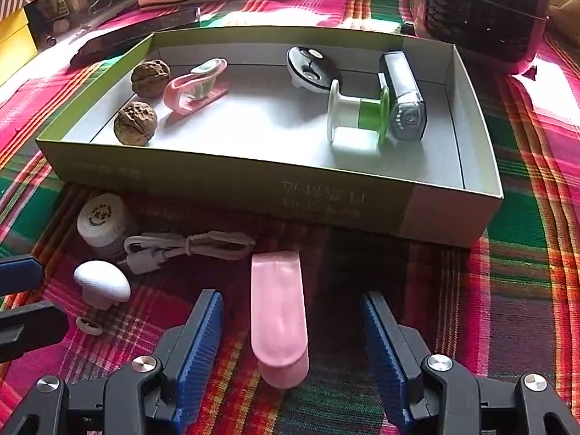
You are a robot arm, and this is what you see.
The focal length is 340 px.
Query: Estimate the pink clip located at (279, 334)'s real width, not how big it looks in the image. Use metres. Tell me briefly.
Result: Approximately 0.017 m.
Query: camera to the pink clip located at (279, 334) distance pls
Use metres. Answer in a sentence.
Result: That's 0.100 m.
